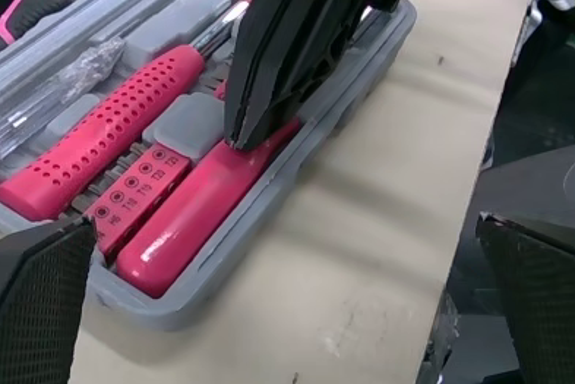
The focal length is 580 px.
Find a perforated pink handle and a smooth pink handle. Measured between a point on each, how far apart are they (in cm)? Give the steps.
Perforated pink handle: pixel (38, 191), depth ≈ 19.0 cm
Smooth pink handle: pixel (155, 257), depth ≈ 17.5 cm
Gap across the image ≈ 4.5 cm
Depth gap = 19.0 - 17.5 = 1.5 cm
Straight-line distance = √(gap across the image² + depth gap²) = √(4.5² + 1.5²) = 4.7 cm
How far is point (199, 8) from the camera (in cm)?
25.2
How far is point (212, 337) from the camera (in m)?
0.173
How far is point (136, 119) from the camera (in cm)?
21.5
